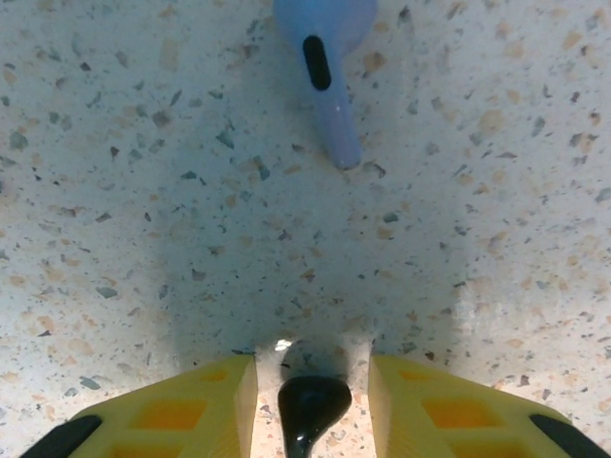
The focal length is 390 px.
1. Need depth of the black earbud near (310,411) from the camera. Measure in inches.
~3.4 in
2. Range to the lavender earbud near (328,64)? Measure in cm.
~5.8 cm
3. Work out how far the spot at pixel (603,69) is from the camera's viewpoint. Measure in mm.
~70 mm
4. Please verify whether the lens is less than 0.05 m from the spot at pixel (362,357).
no
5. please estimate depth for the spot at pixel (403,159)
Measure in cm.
~7.6 cm
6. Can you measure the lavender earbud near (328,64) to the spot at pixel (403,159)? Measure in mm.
~26 mm
